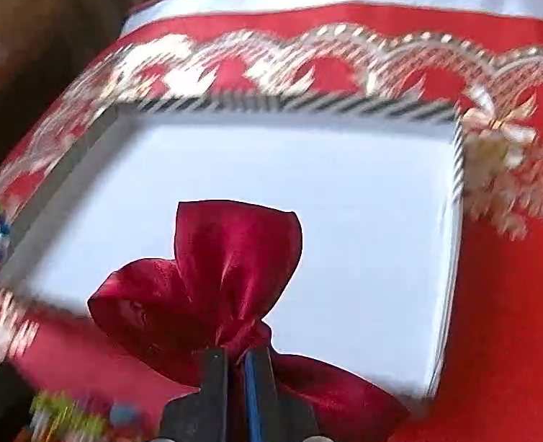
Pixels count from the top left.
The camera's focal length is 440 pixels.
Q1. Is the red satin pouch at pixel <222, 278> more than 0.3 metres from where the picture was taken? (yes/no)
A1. no

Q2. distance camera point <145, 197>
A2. 0.363 metres

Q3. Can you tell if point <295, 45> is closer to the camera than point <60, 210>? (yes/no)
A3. no

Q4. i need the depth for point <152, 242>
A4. 0.325 metres

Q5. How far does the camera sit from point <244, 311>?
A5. 0.123 metres

